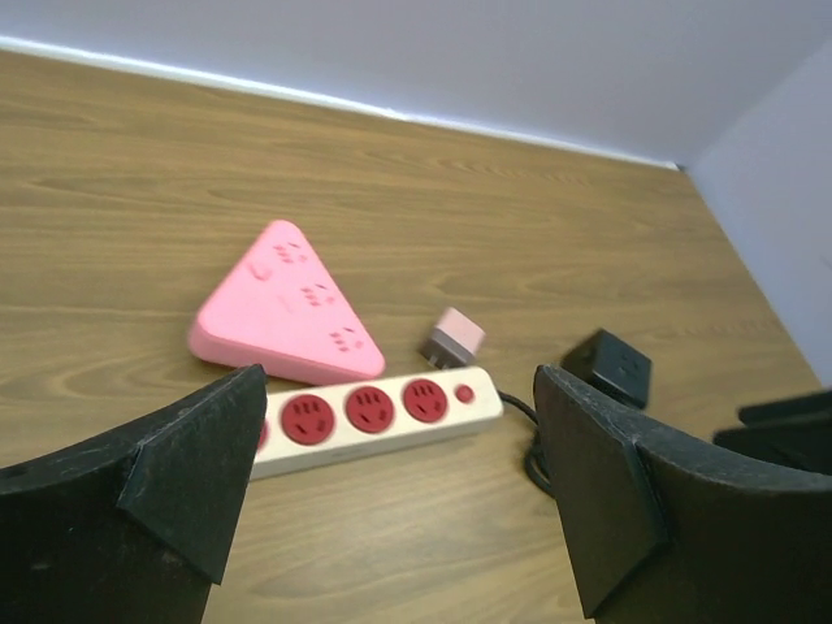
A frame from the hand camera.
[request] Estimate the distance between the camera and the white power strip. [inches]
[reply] 14 in or so.
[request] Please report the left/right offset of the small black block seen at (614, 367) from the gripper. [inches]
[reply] It comes to 7 in to the right.
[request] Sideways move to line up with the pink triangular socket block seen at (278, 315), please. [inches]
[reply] About 4 in to the left, I think.
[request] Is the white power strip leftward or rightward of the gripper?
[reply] Easy: left.
